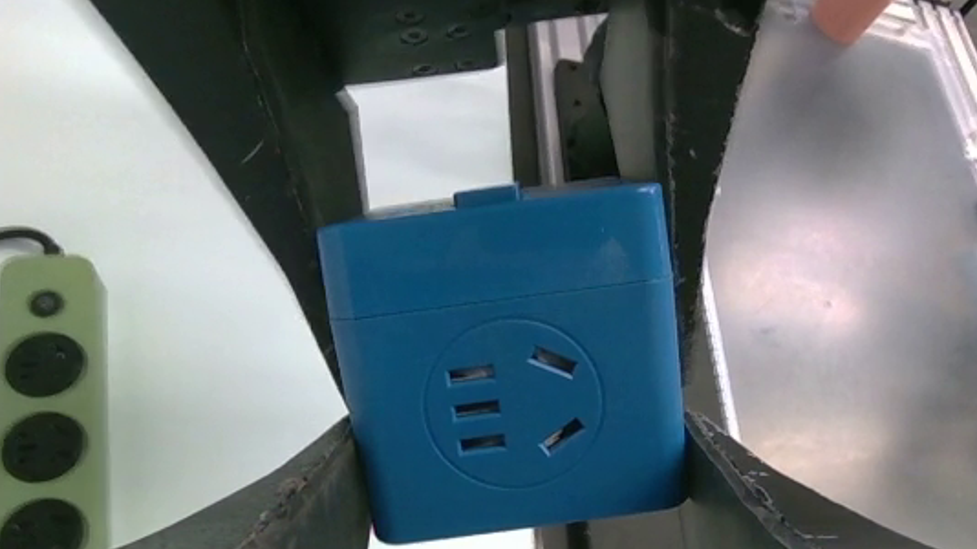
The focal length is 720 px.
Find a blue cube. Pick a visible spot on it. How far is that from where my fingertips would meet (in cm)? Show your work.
Where the fingertips would meet: at (527, 435), depth ≈ 14.9 cm
Blue cube: at (504, 317), depth ≈ 13.2 cm
Forward = object depth − fingertip depth = 13.2 − 14.9 = -1.7 cm
Right of the fingertips ≈ -0.4 cm
Down from the fingertips ≈ -2.4 cm
Total distance = √(forward² + right² + down²) = √((-1.7)² + (-0.4)² + (-2.4)²) = 3.0 cm
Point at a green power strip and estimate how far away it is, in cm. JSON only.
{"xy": [48, 485], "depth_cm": 35.2}
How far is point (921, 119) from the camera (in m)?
0.78
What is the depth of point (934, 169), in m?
0.75
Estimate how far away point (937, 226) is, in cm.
71.3
